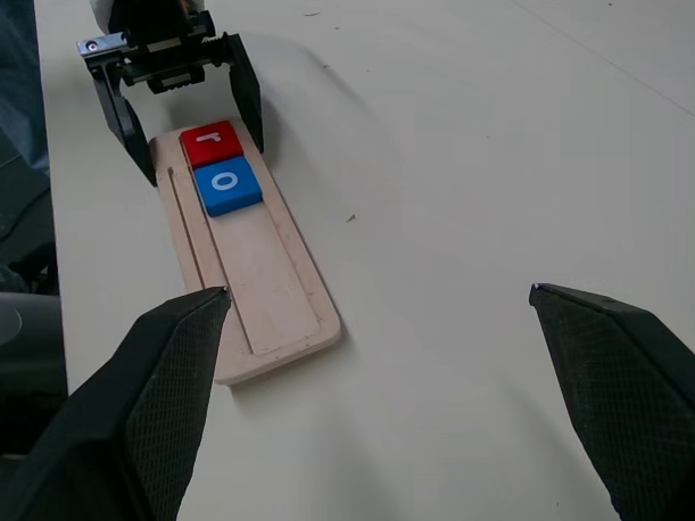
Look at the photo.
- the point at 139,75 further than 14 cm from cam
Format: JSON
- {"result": true}
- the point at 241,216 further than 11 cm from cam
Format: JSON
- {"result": true}
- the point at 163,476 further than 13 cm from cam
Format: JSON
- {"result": false}
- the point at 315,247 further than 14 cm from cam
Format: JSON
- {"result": true}
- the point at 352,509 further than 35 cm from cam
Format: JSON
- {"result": false}
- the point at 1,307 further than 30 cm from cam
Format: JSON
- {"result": true}
